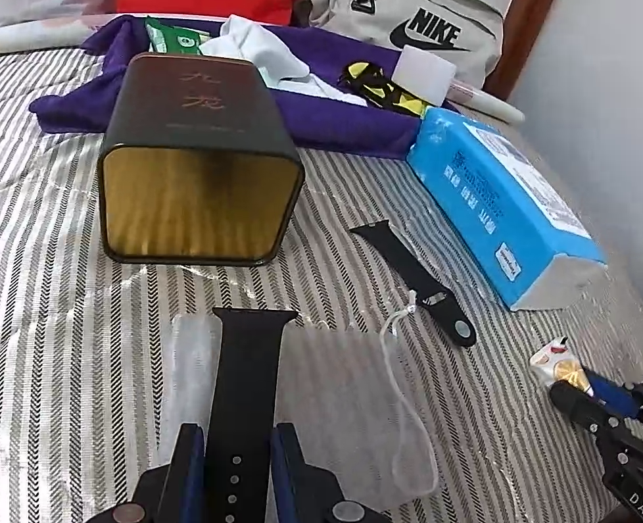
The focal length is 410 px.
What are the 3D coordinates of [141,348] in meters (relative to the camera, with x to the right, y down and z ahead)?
(-0.069, 0.033, 0.142)

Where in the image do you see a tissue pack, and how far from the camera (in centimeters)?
(498, 199), 24.4 centimeters

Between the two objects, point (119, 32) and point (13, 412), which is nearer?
point (13, 412)

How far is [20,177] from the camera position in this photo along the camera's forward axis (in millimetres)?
185

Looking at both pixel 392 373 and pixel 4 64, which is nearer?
pixel 392 373

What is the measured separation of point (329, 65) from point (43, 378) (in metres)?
0.434

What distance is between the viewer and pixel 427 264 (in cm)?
24.3

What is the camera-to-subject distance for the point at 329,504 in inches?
3.08

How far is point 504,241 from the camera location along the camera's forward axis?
0.241 metres

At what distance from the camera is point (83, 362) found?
0.129 meters

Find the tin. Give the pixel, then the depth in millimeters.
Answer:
(199, 166), 144 millimeters

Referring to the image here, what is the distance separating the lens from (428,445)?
159 mm

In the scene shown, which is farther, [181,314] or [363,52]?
[363,52]

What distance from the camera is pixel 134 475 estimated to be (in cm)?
10.9

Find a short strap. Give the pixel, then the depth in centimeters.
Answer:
(416,281), 22.5 centimeters

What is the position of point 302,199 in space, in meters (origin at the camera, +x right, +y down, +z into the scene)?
(-0.011, -0.038, 0.245)

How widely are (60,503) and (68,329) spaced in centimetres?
7.0

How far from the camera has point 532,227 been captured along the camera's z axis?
21.8cm

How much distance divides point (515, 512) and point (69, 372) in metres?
0.208

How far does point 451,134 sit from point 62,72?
13.23 inches

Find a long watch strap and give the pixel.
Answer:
(238, 436)
